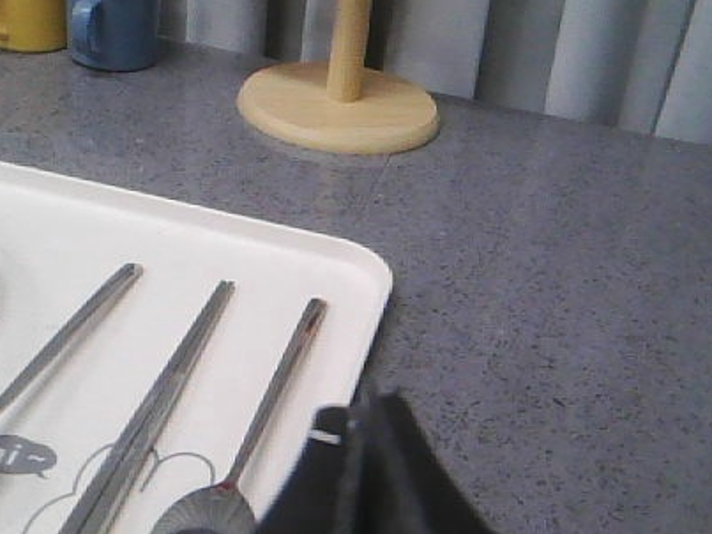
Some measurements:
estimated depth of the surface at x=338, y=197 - 52.4 centimetres
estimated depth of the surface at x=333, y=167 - 55.8 centimetres
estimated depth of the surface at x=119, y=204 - 46.9 centimetres
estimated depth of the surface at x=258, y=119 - 59.3 centimetres
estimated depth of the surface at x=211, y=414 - 35.3 centimetres
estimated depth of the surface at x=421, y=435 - 10.4 centimetres
